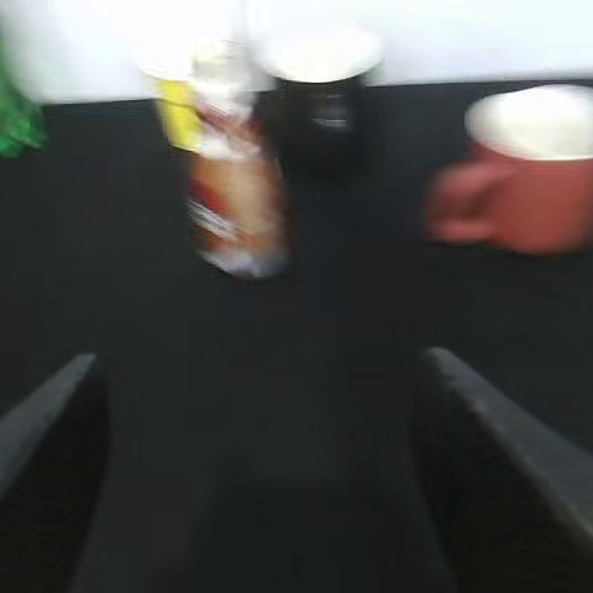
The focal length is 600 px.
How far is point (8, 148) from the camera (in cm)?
50.2
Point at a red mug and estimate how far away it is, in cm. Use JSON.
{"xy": [536, 185], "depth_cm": 31.0}
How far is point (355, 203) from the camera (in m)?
0.390
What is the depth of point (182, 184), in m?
0.433
